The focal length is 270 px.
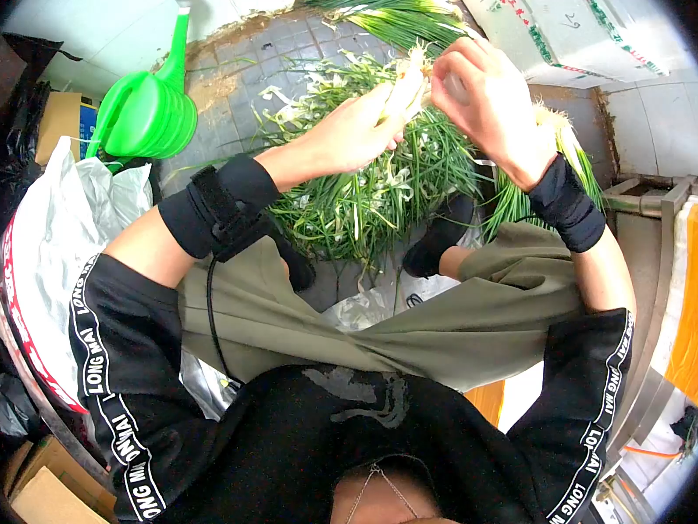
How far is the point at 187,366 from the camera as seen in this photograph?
1.556 ft

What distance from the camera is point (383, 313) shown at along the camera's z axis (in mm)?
636

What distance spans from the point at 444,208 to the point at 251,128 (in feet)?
1.937

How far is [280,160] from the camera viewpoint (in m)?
0.204

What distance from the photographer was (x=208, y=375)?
1.785ft

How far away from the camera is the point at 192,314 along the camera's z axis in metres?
0.254

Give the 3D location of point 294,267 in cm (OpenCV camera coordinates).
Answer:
(-15.7, 1.7, 76.9)

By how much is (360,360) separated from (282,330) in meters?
0.132

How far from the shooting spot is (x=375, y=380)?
0.382m

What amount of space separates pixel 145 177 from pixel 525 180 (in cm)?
76.8

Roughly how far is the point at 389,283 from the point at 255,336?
531 mm

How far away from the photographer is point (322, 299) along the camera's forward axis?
79.5 cm

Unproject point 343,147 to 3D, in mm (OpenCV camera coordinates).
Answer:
(-5, -100, 220)

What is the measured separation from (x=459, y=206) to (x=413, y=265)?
0.222 metres

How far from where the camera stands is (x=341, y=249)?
732 mm

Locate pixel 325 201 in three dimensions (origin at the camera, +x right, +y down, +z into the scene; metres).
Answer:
(-0.056, -0.148, 0.645)

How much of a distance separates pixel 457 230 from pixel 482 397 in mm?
557

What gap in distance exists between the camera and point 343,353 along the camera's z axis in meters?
0.397
